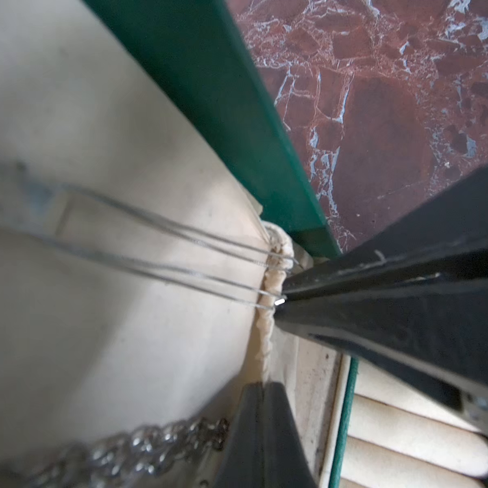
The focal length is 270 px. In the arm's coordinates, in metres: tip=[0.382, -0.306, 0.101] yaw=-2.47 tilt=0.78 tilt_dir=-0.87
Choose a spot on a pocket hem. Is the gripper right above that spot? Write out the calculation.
Pocket hem: at (271, 334)
Where the gripper would land: (267, 368)
Offset right in the picture: about 0.004 m
Offset up in the picture: about 0.020 m
Picture right, in the arm's axes = (cos(yaw), sin(yaw)) = (cos(-2.47), sin(-2.47)) = (-0.783, -0.622)
Picture up, in the arm's axes = (-sin(yaw), cos(yaw)) = (0.622, -0.783)
Move = offset right * picture right + offset up * picture up = 0.004 * (-0.783, -0.622) + 0.020 * (0.622, -0.783) = (0.009, -0.018) m
Target = tip + move = (0.382, -0.306) + (0.009, -0.018) = (0.391, -0.324) m
Distance to move = sqrt(0.009^2 + (-0.018)^2) = 0.02012 m
Lined up (within 0.02 m)? 0.02012 >= 0.02, so no
